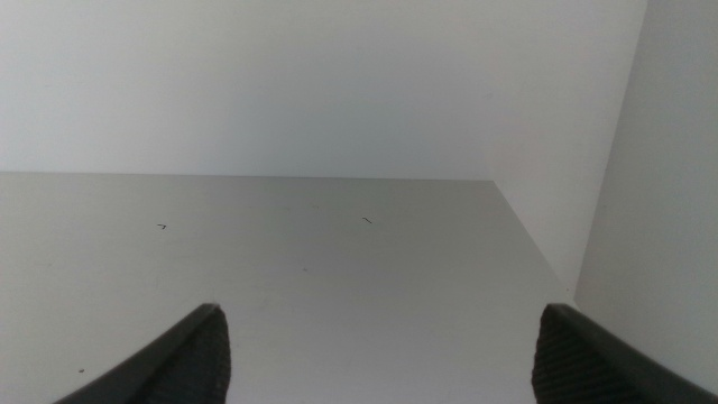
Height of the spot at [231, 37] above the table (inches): 6.6
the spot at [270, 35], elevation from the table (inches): 6.8
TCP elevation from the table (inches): 7.4
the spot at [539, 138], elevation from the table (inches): 2.4
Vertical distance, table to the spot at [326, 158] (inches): 0.9
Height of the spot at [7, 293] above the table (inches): 0.0
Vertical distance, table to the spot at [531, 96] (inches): 4.5
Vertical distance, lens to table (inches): 10.6
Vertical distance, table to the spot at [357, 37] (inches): 6.9
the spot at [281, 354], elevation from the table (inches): 0.0
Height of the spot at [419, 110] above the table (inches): 3.6
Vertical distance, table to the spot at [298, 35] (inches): 6.9
